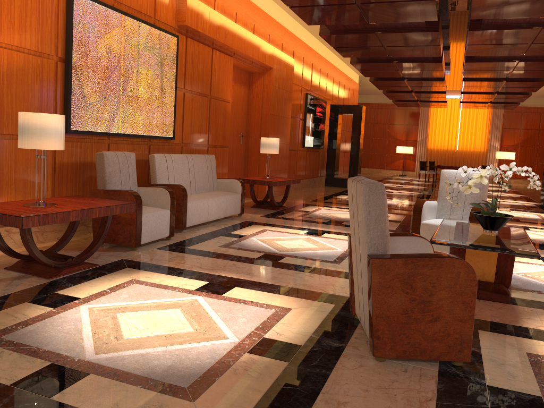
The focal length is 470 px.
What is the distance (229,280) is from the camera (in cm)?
388

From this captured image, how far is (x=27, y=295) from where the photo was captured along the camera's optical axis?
10.6 ft

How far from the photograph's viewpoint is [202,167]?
6.94 metres

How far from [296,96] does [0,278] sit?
29.9 feet

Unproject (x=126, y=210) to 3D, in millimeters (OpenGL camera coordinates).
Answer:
(-1300, -227, -4195)

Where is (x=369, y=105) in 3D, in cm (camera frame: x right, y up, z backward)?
(523, 425, -2527)

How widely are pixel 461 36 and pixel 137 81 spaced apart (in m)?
9.23

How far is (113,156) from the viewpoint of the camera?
16.3 feet

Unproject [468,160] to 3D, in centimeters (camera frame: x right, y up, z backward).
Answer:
(982, 125, -2355)

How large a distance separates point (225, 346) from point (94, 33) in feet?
12.8

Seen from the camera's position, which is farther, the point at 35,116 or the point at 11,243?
the point at 11,243

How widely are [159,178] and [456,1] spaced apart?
700 cm

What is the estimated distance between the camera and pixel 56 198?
13.9 feet

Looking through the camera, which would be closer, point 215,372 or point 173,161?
point 215,372

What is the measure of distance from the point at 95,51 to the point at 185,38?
1.96m

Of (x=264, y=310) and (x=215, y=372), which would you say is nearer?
(x=215, y=372)

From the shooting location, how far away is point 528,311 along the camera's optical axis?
3542mm

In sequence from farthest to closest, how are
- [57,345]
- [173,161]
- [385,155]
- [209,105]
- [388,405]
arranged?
[385,155] → [209,105] → [173,161] → [57,345] → [388,405]

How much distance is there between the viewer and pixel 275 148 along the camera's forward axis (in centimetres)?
829

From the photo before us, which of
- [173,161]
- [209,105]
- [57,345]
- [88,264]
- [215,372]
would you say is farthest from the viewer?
[209,105]

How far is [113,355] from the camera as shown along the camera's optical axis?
2.43 metres

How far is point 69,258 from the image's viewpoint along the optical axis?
384 centimetres

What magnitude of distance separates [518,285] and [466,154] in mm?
20859
